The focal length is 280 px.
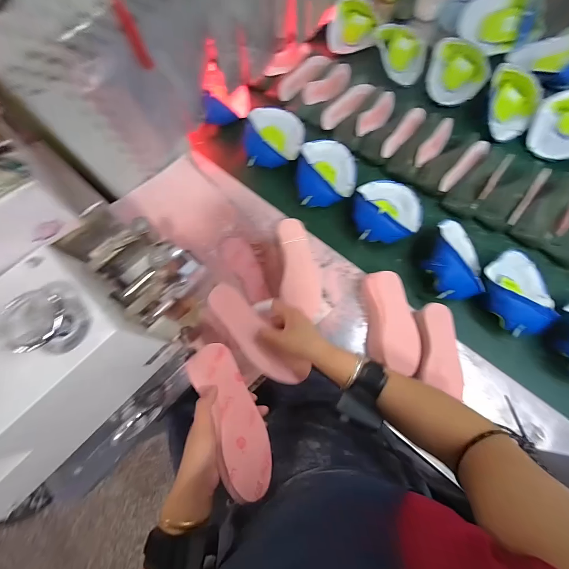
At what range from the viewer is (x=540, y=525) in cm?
25.4

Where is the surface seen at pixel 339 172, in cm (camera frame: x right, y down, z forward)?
(15.2, -30.6, 75.3)

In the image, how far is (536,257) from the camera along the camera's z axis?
27.88 inches

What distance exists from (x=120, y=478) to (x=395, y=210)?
1407 mm

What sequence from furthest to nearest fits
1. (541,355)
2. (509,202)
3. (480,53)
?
(480,53) → (509,202) → (541,355)

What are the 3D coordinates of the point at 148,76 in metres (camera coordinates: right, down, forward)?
(-0.272, -0.415, 0.549)

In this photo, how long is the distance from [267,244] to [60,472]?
0.62m

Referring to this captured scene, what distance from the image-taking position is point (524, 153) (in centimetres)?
81.0

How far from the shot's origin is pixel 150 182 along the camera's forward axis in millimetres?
707

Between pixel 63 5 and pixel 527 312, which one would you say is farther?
pixel 527 312

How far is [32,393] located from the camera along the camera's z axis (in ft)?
1.04

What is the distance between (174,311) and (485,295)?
662 millimetres

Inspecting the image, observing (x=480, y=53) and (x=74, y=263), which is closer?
(x=74, y=263)

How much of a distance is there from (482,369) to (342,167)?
1.932 feet

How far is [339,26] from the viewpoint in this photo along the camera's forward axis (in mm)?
893

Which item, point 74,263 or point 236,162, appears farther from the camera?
point 236,162

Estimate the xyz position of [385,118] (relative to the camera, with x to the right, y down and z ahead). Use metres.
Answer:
(0.299, -0.492, 0.817)

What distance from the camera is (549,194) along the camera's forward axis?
696 millimetres

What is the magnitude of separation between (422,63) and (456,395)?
3.187 ft

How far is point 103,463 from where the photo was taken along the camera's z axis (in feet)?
1.77

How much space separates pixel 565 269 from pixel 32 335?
3.438 ft

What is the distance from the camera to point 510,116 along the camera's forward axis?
2.636ft

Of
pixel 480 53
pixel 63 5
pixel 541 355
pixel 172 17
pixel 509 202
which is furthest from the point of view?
pixel 480 53
